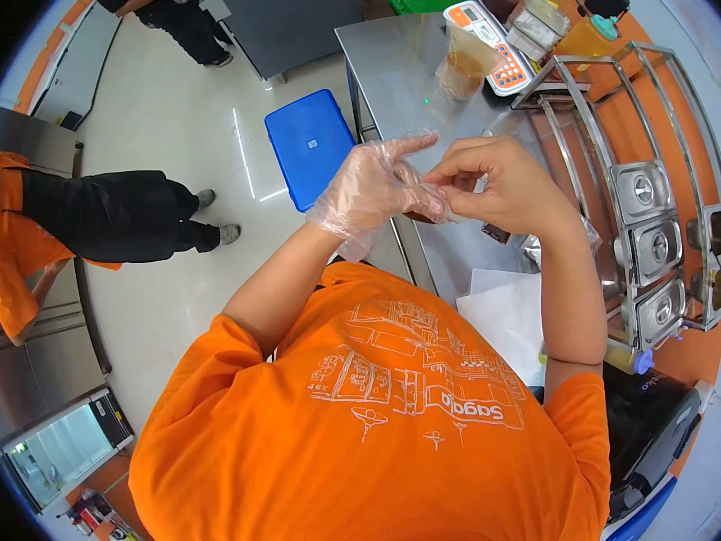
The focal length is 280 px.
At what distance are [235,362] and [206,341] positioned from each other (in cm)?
7.5

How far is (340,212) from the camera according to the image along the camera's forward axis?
26.3cm

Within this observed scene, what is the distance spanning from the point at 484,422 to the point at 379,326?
172mm

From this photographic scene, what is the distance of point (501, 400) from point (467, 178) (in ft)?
0.79

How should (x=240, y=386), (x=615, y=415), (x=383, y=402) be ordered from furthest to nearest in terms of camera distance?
(x=615, y=415)
(x=383, y=402)
(x=240, y=386)

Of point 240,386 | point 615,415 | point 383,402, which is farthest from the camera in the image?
point 615,415

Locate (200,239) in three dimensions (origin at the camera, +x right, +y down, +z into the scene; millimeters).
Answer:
(-866, -165, 1305)

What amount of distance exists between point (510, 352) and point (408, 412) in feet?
1.43

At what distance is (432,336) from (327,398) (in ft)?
0.61

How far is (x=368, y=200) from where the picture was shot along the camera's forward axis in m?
0.26

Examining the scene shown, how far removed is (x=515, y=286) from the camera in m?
0.53

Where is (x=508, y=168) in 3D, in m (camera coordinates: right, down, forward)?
(0.116, -0.082, 0.186)

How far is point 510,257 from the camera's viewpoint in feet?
2.13

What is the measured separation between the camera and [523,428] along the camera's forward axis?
210 millimetres

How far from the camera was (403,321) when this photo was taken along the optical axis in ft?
1.15

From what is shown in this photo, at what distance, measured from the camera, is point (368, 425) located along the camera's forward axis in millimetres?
189

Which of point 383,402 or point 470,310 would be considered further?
point 470,310

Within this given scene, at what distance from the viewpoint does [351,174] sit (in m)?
0.26

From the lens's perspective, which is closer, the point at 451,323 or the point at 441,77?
the point at 451,323

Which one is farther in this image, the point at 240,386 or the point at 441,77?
the point at 441,77

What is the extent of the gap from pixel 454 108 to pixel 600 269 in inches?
22.02

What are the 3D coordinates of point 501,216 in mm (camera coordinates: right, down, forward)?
(119, -46, 209)

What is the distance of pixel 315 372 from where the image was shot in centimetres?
22.1
